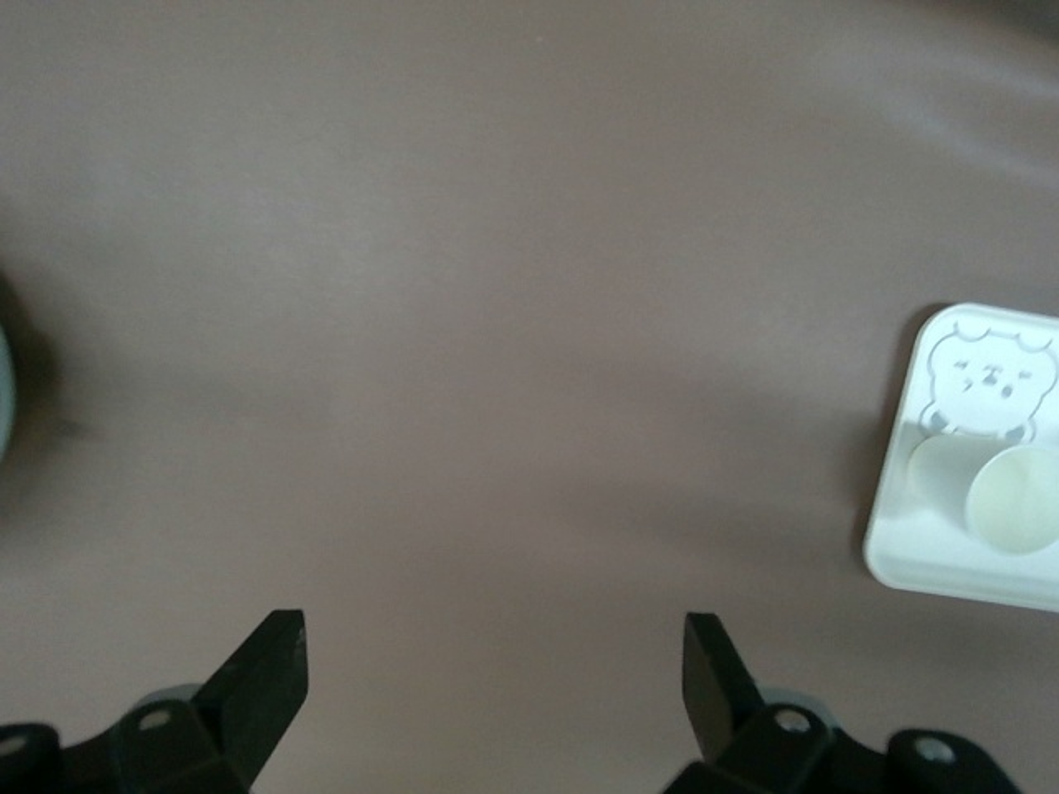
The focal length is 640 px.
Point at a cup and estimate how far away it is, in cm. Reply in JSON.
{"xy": [990, 487], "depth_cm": 40.7}
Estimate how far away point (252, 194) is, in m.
0.45
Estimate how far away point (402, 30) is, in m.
0.43
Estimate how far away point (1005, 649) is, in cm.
52.0
